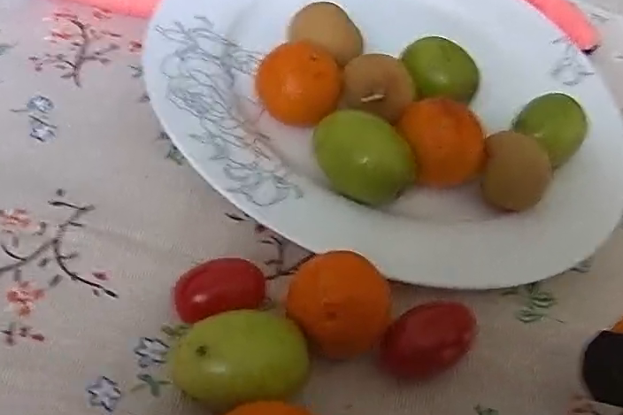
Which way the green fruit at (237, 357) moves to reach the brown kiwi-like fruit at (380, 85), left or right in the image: right.
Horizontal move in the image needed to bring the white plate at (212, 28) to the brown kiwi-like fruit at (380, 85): right.
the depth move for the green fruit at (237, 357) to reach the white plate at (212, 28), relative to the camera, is farther
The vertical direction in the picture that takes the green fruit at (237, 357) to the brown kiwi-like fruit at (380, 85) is up.
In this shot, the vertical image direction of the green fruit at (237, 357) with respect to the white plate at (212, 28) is down.
